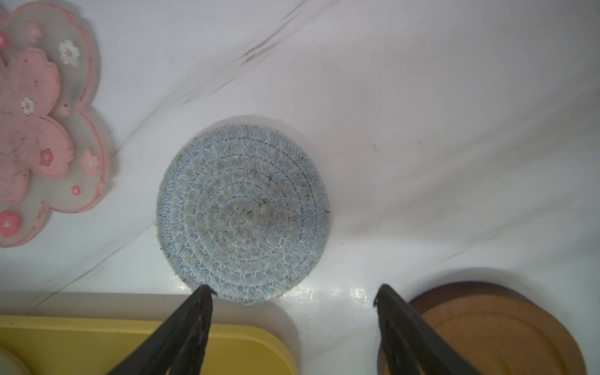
Check whether the width of the grey-blue woven round coaster at pixel <242, 205> is under 8 in.
Yes

The grey-blue woven round coaster at pixel <242, 205> from the brown disc at pixel <505, 335>, distance? (in inches)
6.6 in

Which one is less deep in the scene, the grey-blue woven round coaster at pixel <242, 205> or the large yellow plastic tray at pixel <59, 345>?
The grey-blue woven round coaster

